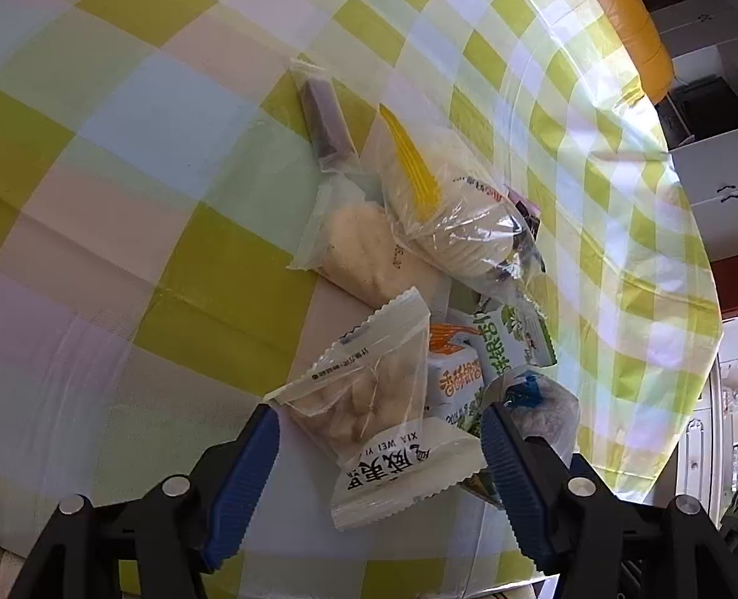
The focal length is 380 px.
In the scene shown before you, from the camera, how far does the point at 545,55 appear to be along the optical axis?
373 millimetres

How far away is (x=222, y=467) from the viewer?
0.260 feet

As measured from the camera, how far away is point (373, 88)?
209mm

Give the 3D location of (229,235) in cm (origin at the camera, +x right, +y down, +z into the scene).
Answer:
(-5.1, -2.4, 13.3)

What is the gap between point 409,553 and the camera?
152 mm

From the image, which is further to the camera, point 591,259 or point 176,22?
point 591,259

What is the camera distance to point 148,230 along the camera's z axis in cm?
11.3

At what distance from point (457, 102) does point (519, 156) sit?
0.306 feet

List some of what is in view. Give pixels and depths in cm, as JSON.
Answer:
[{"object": "dark bar", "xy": [321, 119], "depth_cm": 16.2}, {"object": "orange-and-white packet", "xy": [452, 375], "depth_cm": 14.9}, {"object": "round rice-cracker bag", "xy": [455, 213], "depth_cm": 13.6}, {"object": "green packet", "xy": [512, 337], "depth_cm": 18.6}]

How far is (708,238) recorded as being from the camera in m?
1.359

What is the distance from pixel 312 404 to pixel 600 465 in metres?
0.368

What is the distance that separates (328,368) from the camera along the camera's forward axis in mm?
129

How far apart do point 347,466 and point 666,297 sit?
507 mm

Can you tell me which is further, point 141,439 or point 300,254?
point 300,254

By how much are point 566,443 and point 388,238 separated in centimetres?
15.2

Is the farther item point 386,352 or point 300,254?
point 300,254

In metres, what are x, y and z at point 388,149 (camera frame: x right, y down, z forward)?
(0.009, -0.071, 0.173)

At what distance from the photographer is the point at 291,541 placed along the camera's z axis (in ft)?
0.393
